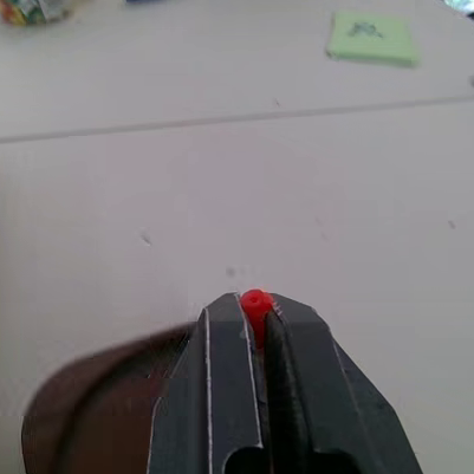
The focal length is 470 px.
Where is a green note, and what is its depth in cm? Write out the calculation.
Pixel: (362, 36)
Opposite edges: (333, 33), (413, 42)
Span in the image = √((413 − 333)² + (42 − 33)²) = 81 px
True span ≈ 5.6 cm
Depth = focal length × true span / span in the image = 470 × 5.6 / 81 = 32.5 cm
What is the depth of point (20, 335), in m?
0.153
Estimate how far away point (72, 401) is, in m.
0.129
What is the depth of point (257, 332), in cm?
8.8
